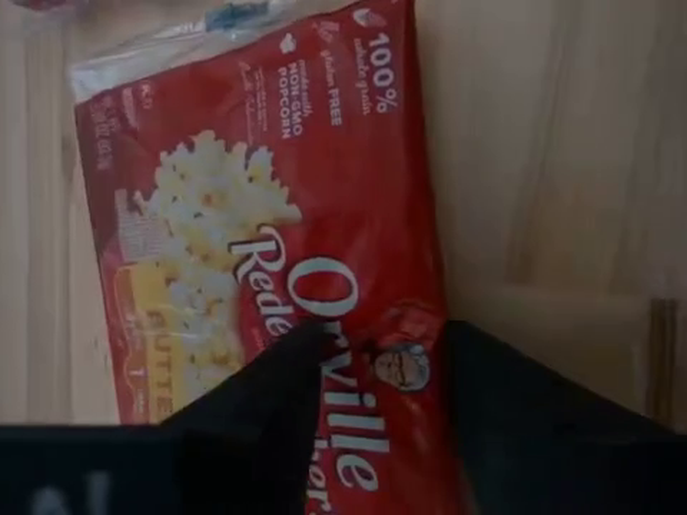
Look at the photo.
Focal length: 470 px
**Question:** When you look at this picture and think about how far things are from the camera, which would you say is nearer, point 173,185 or point 601,202?
**Answer:** point 601,202

**Question:** What's the range from the camera to the bag @ 379,364, in inches? Just the number.
**Answer:** 3.7

**Question:** depth from camera for point 434,431
(Unit: inches) Just the number.
**Answer:** 3.6

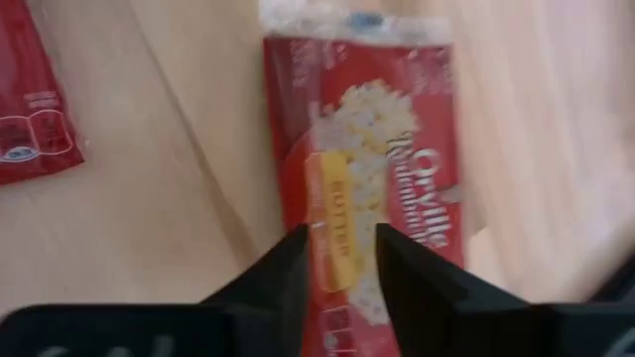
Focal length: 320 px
**Question:** When you look at this picture and think about how far things are from the camera, which would you say is nearer, point 469,21 or the popcorn bag @ 382,188?
**Answer:** popcorn bag @ 382,188

**Question:** What's the range from the camera to point 360,209, in inches? Just the number.
**Answer:** 5.7

**Question:** depth from camera for point 96,333
(Unit: inches) Just the number.
**Answer:** 1.4

